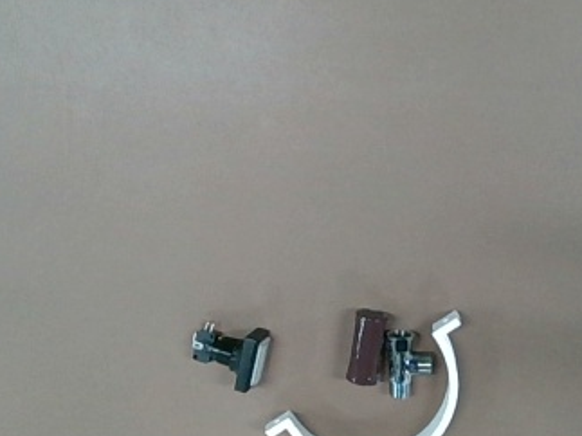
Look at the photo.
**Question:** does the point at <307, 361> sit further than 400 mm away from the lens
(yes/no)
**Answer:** yes

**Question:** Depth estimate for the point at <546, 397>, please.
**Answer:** 598 mm

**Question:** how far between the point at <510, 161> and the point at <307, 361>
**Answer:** 249 mm

